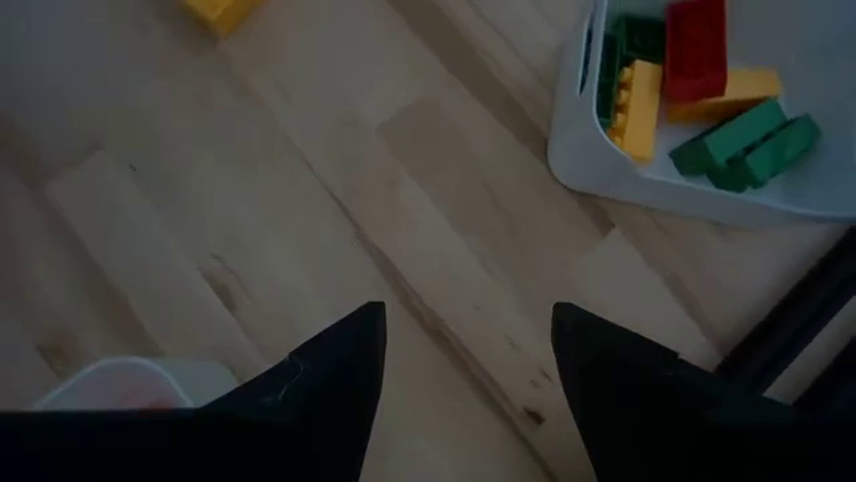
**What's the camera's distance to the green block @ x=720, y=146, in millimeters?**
~275 millimeters

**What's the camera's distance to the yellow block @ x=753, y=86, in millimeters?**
~281 millimeters

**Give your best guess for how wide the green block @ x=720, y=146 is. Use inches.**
~1.0 inches

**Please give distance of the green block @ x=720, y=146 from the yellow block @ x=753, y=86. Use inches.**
~1.9 inches

